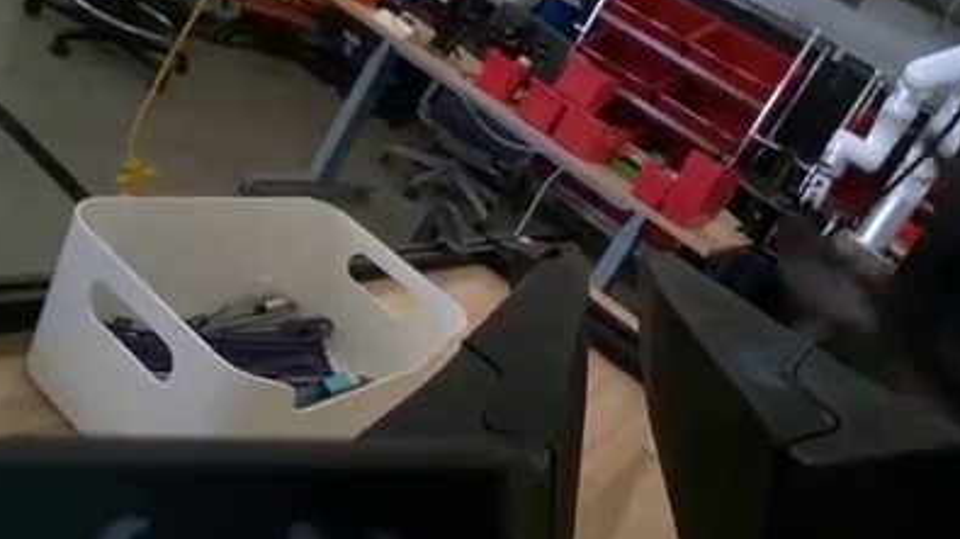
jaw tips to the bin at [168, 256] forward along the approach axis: 0.277 m
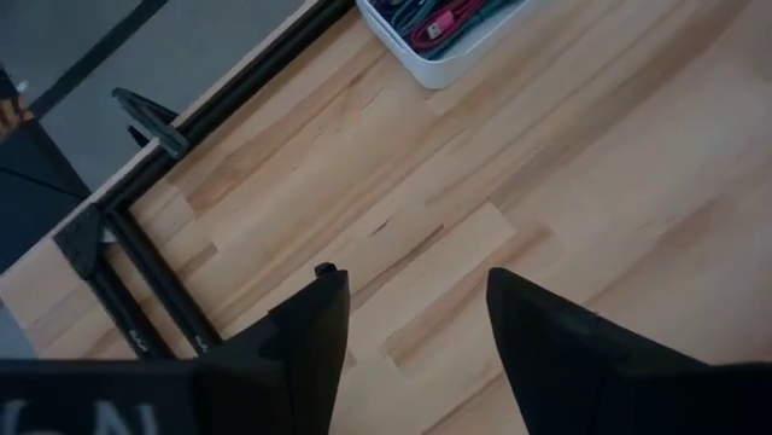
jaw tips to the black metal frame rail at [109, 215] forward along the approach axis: 0.288 m
